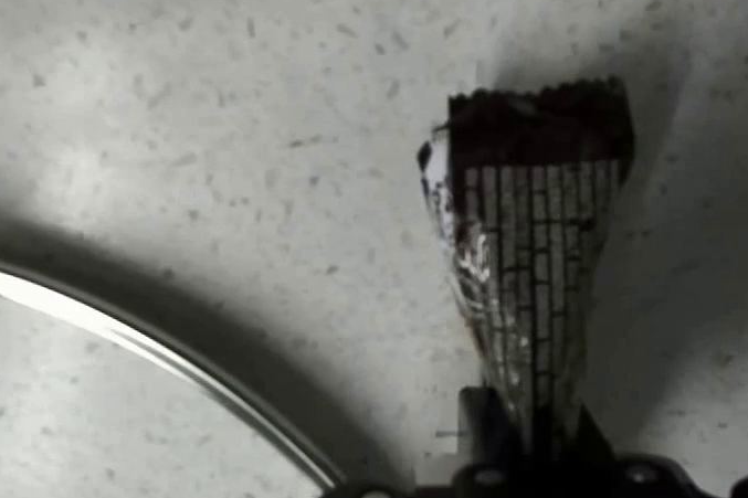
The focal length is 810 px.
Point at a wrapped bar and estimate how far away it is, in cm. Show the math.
Pixel: (538, 232)
Edges: (520, 92), (555, 446)
Span in pixels = sqrt((555 - 520)**2 + (446 - 92)**2) = 356 px
Actual span ~ 6.1 cm
Distance = focal length * actual span / span in pixels = 810 * 6.1 / 356 = 13.9 cm
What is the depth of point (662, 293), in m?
0.167
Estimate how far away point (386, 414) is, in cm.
18.0
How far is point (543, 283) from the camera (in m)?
0.135
